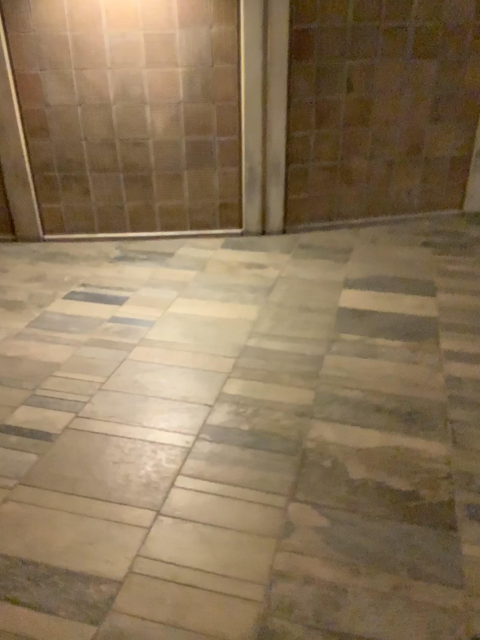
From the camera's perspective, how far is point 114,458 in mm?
2287

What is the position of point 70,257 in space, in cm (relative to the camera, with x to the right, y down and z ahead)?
(-135, -50, 433)

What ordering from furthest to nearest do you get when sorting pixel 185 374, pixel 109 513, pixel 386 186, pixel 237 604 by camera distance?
pixel 386 186 > pixel 185 374 > pixel 109 513 > pixel 237 604

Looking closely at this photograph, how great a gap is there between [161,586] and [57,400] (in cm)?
120

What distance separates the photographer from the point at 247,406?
2590 millimetres

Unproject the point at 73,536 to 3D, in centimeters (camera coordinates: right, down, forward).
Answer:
(-59, 76, 192)

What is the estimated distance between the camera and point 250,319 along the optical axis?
336 cm

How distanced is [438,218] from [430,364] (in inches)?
100

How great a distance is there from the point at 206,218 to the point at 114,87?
123 centimetres

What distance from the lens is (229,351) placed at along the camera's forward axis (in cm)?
303

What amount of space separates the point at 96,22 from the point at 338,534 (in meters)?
3.77

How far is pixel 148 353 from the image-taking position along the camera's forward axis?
9.91 ft

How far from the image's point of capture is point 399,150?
183 inches

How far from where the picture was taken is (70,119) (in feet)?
13.8

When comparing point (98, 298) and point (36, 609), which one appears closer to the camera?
point (36, 609)

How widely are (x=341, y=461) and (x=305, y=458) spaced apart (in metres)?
0.15

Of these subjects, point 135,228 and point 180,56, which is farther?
point 135,228

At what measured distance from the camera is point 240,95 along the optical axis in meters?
4.18

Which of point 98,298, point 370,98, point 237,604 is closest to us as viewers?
point 237,604

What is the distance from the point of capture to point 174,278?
155 inches

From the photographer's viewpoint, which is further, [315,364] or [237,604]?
[315,364]

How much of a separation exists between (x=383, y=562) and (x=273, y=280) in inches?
92.2

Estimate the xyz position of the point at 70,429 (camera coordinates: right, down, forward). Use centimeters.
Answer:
(-76, 49, 246)
